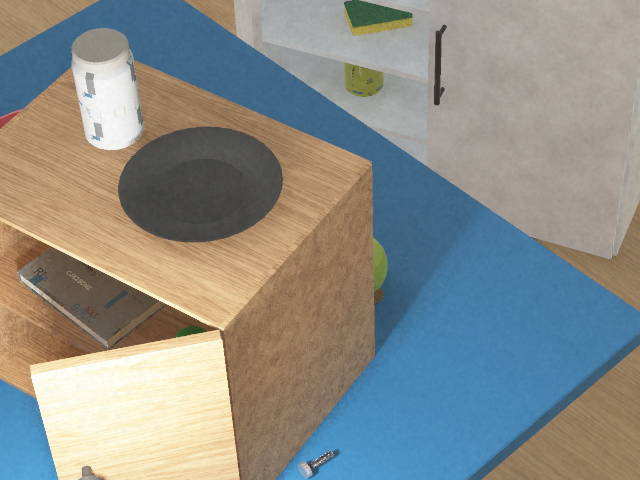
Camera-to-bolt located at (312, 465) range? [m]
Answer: 1.75 metres.
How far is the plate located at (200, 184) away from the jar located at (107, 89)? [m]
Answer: 0.13 metres.
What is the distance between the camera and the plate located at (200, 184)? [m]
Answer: 1.62 metres.
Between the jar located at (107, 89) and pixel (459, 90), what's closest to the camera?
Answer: The jar located at (107, 89).
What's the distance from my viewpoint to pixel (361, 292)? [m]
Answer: 1.75 metres.
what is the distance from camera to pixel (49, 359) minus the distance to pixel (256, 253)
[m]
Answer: 0.32 metres.
